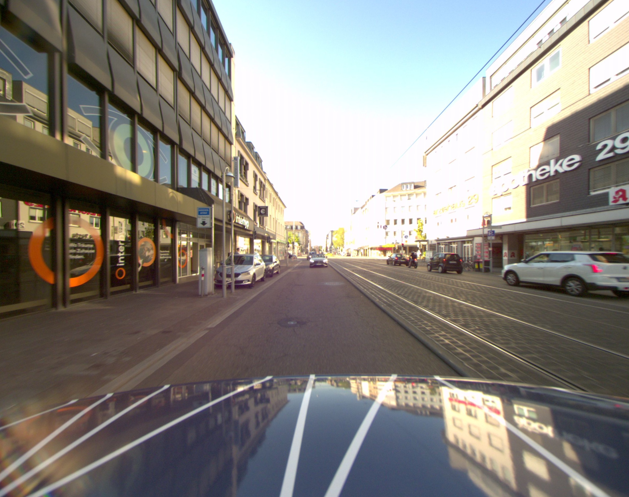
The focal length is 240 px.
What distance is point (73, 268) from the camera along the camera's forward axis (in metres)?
7.43

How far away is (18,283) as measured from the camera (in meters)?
6.80

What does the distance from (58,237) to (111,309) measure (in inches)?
89.7

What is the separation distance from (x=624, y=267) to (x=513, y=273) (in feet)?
11.2

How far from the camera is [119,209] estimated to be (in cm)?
728

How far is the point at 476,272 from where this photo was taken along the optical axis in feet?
64.0

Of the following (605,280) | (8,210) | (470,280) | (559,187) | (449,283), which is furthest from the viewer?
(559,187)

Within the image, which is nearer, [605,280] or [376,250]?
[605,280]

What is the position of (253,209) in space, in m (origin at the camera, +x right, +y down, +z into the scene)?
(-6.42, -4.07, 25.36)

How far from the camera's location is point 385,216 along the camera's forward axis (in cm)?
6262

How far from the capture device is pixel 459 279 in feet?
47.8

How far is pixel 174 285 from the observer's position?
11.2m

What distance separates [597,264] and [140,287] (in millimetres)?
15951

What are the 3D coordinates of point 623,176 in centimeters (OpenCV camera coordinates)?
(1662, -386, 1325)

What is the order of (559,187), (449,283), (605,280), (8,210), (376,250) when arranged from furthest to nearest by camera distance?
(376,250) > (559,187) > (449,283) > (605,280) > (8,210)

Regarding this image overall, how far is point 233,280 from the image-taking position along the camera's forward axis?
31.6ft

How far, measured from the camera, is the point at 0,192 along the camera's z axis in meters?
5.20

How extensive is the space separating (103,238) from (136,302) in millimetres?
2225

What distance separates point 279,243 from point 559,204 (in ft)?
116

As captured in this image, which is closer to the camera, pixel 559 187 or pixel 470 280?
pixel 470 280

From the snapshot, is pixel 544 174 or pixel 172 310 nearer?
pixel 172 310

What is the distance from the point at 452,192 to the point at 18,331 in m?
35.5

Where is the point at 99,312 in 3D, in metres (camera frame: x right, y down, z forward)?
(-5.87, 1.75, 6.51)
